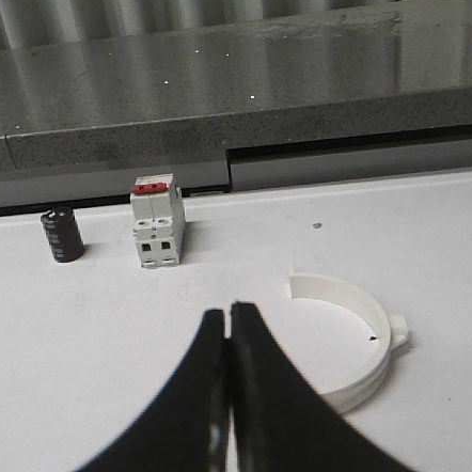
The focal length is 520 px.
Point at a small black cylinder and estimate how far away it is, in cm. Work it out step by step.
Pixel: (59, 221)
Endpoints: (54, 208), (72, 261)
Size in pixels = sqrt((72 - 54)**2 + (261 - 208)**2) = 56 px
Physical size ~ 5.3 cm
Distance = focal length * physical size / size in pixels = 520 * 5.3 / 56 = 49.2 cm
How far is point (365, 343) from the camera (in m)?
0.37
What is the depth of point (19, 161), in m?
0.56
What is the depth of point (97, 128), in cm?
55.1
